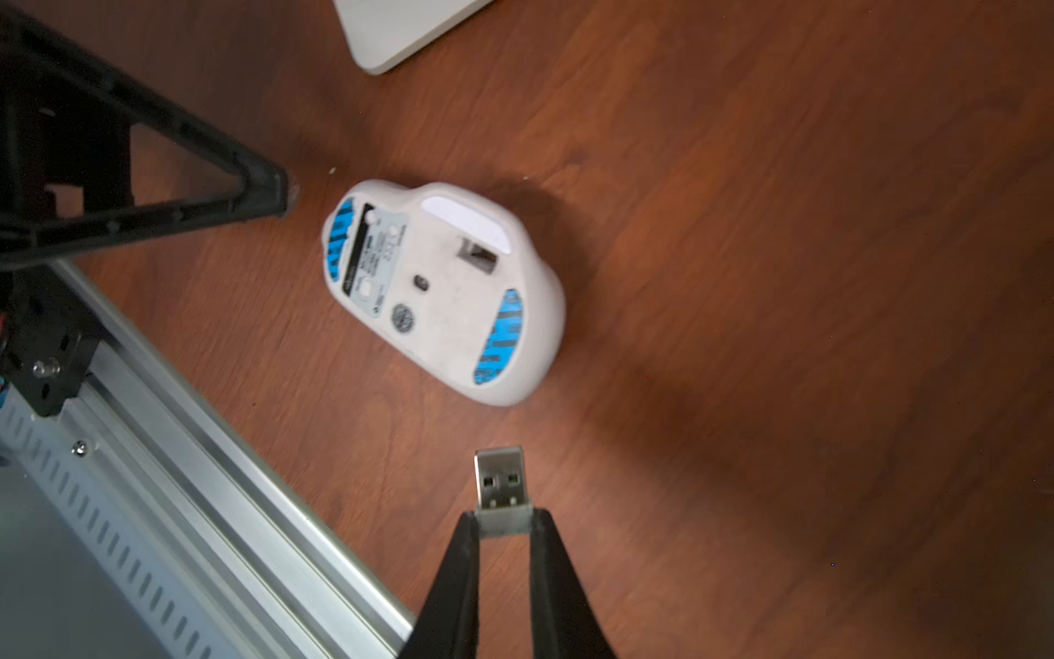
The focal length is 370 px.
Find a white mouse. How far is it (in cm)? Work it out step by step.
Location: (433, 268)
Endpoints: (343, 198), (555, 356)
Apparent size = sqrt((555 - 343)**2 + (356 - 198)**2) = 264 px
Actual size ~ 10.6 cm
Distance from the camera = focal length * actual size / apparent size = 370 * 10.6 / 264 = 14.9 cm
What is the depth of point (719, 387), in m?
0.14
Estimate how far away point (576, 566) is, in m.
0.16
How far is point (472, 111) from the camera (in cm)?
16.7
